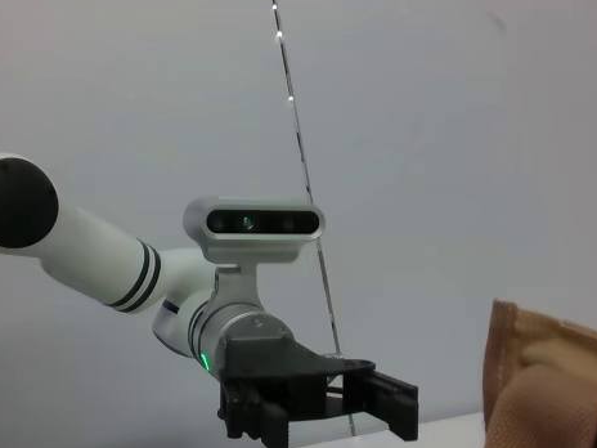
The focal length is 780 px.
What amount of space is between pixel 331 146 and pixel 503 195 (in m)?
0.20

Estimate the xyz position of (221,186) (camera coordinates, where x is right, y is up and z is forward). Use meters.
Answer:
(-0.083, 0.041, 0.838)

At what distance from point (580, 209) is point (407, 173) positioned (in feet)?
0.64

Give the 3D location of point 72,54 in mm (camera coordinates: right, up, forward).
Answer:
(-236, 177, 812)

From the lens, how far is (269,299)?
85.5 cm

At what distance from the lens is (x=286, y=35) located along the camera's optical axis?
2.734ft

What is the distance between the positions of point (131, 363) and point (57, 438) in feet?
0.38

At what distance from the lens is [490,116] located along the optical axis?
33.98 inches

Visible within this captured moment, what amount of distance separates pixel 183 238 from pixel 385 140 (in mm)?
244

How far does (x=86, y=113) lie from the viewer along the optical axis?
32.17 inches

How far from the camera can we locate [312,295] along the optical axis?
0.86 m

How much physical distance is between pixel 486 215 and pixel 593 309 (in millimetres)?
159

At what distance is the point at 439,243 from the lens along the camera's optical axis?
34.14 inches

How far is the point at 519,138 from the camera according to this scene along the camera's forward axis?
86.7 cm

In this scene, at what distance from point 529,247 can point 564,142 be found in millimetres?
121

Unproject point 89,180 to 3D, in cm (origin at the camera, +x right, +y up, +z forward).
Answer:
(-22.2, 4.6, 82.2)

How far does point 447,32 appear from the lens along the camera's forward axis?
85.2 cm

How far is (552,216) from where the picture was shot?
875mm
